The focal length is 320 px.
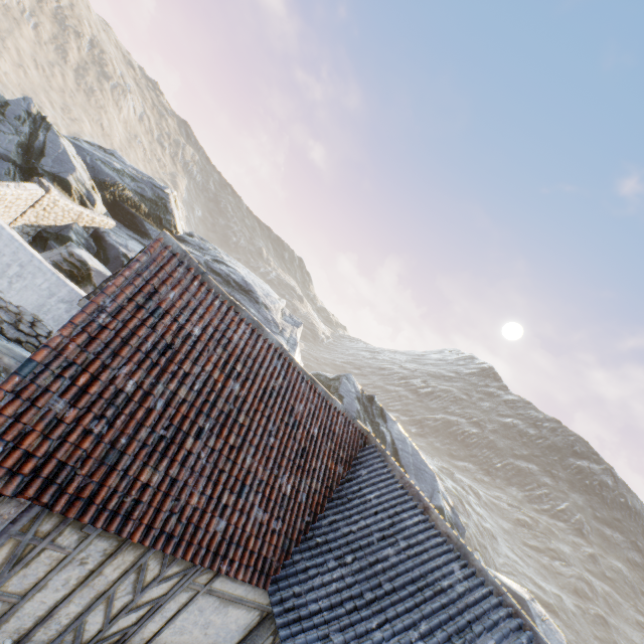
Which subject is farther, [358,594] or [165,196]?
[165,196]

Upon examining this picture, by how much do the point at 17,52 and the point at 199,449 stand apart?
4749 inches

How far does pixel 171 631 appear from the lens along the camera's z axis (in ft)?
18.2

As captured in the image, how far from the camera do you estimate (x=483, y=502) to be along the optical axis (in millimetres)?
57781

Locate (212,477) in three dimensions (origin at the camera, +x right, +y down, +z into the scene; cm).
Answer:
(-189, 269, 557)

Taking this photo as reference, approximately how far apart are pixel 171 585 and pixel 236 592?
1.27 m

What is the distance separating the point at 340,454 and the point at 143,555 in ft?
16.1

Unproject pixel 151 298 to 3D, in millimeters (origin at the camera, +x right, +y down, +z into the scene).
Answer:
(-2936, -407, 5543)

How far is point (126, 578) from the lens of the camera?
4.79m

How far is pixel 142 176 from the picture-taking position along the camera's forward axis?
2400cm

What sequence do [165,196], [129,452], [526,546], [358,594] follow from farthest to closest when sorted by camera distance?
1. [526,546]
2. [165,196]
3. [358,594]
4. [129,452]

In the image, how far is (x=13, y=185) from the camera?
10.8m

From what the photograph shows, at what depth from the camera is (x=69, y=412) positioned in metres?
4.25

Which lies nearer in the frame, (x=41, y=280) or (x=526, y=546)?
(x=41, y=280)

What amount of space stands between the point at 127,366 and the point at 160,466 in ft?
5.31

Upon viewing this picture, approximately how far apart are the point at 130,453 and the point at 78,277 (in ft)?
35.9

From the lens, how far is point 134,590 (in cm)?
496

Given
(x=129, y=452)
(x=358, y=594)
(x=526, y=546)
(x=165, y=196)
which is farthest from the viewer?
(x=526, y=546)

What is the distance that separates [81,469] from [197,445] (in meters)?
1.67

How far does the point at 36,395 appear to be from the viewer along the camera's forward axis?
4.08 meters

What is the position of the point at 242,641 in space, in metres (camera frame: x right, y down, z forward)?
(-1.57, 6.26, 6.30)

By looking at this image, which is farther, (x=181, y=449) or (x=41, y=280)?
(x=41, y=280)

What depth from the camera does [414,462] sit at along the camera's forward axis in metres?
23.4
